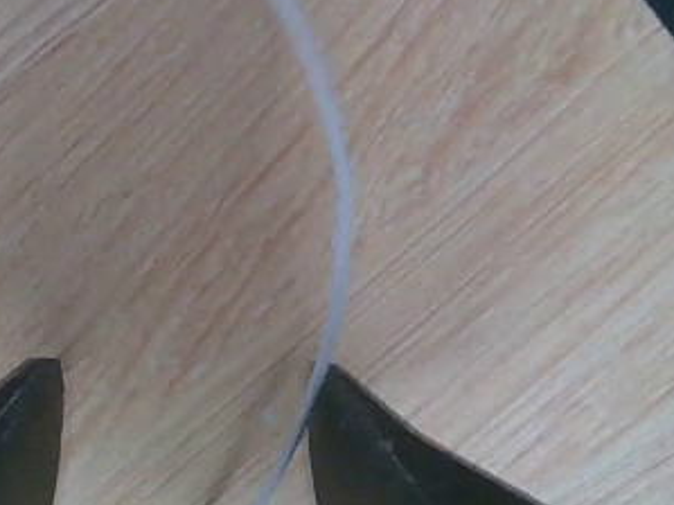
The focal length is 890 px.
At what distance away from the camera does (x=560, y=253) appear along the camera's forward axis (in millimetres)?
158

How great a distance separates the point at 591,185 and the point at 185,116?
0.070 meters

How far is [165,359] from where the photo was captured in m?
0.154

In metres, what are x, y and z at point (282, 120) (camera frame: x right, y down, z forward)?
(-0.009, -0.022, 0.150)

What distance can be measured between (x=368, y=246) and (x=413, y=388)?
0.088 ft

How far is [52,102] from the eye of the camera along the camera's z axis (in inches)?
5.72

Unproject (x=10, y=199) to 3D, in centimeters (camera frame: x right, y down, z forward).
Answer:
(-5.6, -0.9, 14.7)

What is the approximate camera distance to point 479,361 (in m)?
0.160

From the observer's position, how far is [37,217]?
0.486 ft

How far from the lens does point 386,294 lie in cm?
15.6

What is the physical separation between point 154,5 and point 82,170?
3.0cm

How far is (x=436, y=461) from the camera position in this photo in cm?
9.9

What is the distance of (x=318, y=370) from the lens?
0.156 metres

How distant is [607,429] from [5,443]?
0.108m

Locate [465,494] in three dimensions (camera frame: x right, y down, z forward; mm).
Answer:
(13, 24, 89)

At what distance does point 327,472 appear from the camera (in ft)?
0.415

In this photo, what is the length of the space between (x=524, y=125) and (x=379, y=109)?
0.024 meters

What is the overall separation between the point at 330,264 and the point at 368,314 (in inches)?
0.44
